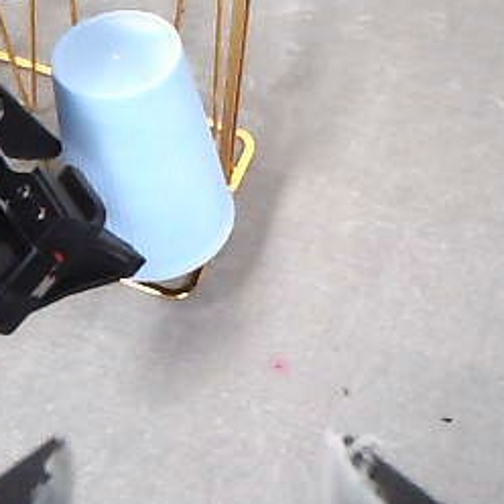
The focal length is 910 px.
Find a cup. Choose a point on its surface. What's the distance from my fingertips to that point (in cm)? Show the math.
Where the fingertips would meet: pixel (216, 460), depth ≈ 13.4 cm
Cup: pixel (135, 133), depth ≈ 37.5 cm
Ahead = object depth - fingertip depth = 37.5 - 13.4 = 24.1 cm
Right of the fingertips ≈ -3.4 cm
Down from the fingertips ≈ -8.8 cm
Distance = √(ahead² + right² + down²) = √(24.1² + (-3.4)² + (-8.8)²) = 25.9 cm
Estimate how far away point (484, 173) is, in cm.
55.1
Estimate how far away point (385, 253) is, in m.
0.51
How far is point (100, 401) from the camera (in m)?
0.45
